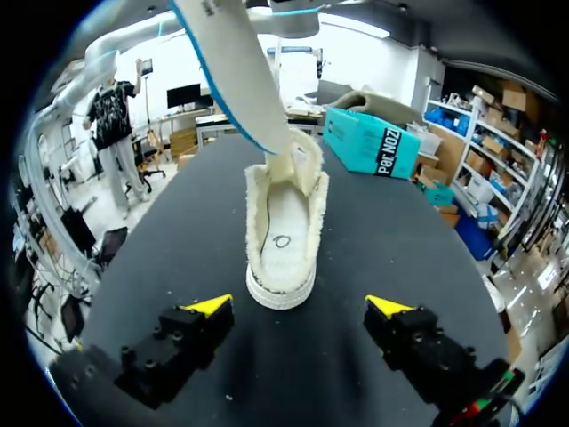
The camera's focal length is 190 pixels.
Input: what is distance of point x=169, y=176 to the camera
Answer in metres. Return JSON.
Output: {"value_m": 2.009}
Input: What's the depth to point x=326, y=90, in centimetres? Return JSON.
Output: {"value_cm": 248.7}
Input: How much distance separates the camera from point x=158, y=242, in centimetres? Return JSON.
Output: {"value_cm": 23.7}
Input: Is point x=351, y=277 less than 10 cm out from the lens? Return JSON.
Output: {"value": false}
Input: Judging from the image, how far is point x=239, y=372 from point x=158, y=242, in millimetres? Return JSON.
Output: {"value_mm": 227}
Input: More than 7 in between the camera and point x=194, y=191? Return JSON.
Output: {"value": true}
